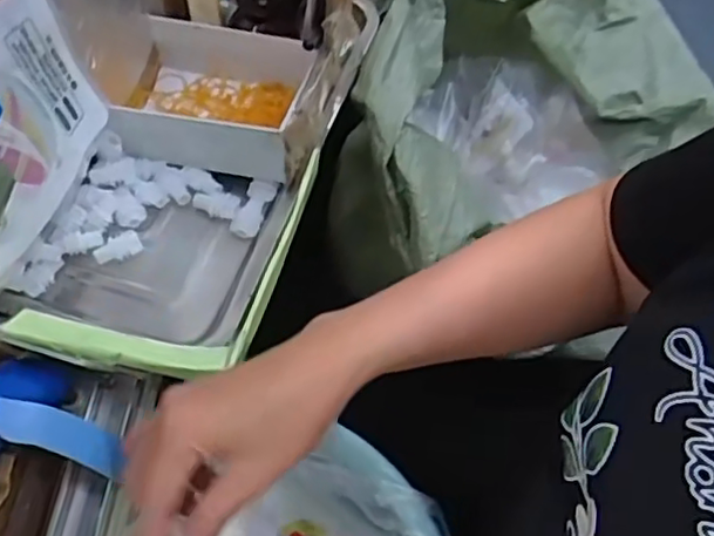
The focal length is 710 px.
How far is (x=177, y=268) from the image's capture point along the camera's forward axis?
49.1 cm

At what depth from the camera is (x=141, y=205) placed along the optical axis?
507 mm

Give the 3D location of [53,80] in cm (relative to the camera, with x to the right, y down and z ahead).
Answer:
(-19.1, -11.8, 45.0)

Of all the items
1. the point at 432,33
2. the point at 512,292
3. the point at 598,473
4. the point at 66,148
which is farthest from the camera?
the point at 432,33

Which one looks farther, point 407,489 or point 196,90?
point 196,90

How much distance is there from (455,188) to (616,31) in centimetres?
32.6

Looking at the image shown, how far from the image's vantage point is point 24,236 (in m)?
0.439

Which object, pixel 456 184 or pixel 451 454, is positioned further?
pixel 456 184

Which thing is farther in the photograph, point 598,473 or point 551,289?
point 551,289

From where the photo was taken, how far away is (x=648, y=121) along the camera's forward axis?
73.8cm

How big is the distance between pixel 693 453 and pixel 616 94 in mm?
567

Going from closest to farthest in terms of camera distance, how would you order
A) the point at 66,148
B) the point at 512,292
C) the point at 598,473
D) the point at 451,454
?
the point at 598,473 → the point at 512,292 → the point at 66,148 → the point at 451,454

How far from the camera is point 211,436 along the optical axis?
12.92 inches

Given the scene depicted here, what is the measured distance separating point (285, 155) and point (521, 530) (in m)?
0.317

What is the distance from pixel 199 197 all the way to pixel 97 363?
0.487ft

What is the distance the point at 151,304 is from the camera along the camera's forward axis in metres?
0.474

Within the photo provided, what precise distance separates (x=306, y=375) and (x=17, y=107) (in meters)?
0.245

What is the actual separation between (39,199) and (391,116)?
10.22 inches

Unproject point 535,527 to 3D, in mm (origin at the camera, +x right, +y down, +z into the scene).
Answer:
(129, 188, 515)

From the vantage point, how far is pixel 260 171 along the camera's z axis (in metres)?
0.512

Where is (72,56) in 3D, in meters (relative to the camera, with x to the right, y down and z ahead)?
(-0.180, -0.133, 0.453)

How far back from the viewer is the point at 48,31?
43.3cm

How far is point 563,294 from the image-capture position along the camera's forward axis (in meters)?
0.405
